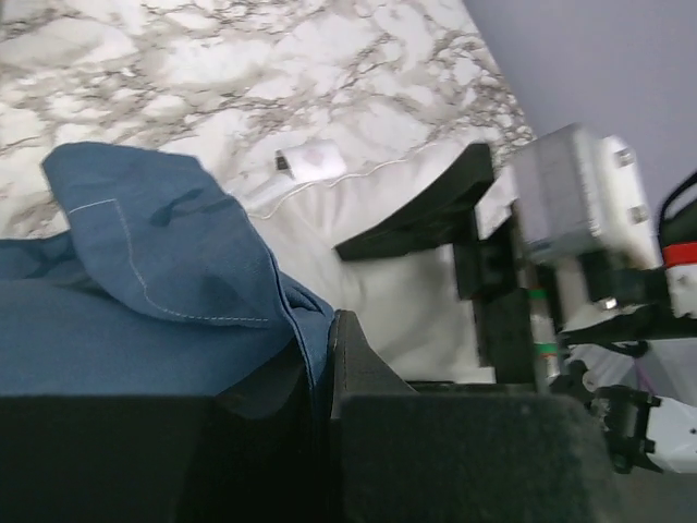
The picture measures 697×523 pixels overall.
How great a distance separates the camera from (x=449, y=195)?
0.213 m

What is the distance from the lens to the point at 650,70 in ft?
1.818

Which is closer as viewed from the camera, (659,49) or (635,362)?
(659,49)

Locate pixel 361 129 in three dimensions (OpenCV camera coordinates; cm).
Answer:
(1.1, -17.3, 53.6)

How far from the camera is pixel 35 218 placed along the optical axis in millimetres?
372

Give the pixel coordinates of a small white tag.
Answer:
(313, 162)

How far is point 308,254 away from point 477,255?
105 millimetres

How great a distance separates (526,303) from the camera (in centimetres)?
18.2

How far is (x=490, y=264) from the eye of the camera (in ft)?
0.735

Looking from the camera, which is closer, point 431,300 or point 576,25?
point 431,300

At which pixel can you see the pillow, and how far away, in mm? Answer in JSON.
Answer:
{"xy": [391, 283], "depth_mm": 275}

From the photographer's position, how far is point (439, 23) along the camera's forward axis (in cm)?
63.2

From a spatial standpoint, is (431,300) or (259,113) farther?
(259,113)

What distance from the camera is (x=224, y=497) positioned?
3.7 cm

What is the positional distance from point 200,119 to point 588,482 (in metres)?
0.490

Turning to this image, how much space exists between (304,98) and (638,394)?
0.504 m

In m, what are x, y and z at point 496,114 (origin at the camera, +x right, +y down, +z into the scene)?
(0.218, -0.231, 0.645)

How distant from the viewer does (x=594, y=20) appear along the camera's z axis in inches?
22.67

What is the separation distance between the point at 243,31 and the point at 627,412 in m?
0.605
